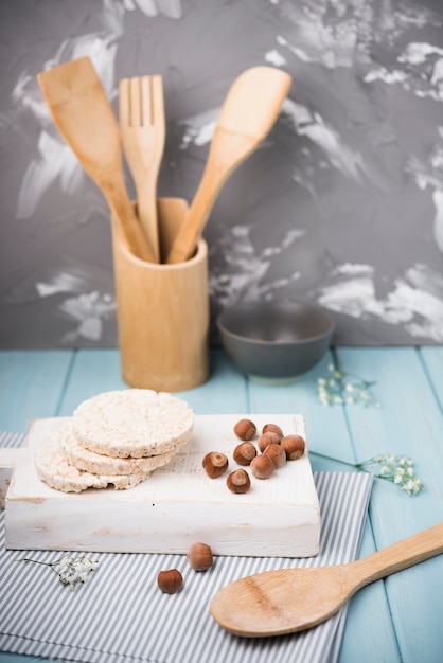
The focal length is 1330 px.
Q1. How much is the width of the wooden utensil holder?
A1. The true width of the wooden utensil holder is 0.09 m.

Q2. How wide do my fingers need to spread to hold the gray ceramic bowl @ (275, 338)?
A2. The gray ceramic bowl @ (275, 338) is approximately 0.11 m in width.

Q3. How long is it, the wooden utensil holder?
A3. The physical length of the wooden utensil holder comes to roughly 0.18 m.

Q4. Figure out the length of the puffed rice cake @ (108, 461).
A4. The actual length of the puffed rice cake @ (108, 461) is close to 0.08 m.

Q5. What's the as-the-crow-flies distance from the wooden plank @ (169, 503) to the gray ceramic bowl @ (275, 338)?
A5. The estimated distance from the gray ceramic bowl @ (275, 338) to the wooden plank @ (169, 503) is 0.34 m.

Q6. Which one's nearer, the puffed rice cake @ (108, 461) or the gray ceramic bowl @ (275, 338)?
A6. Out of the puffed rice cake @ (108, 461) and the gray ceramic bowl @ (275, 338), closest to the camera is the puffed rice cake.

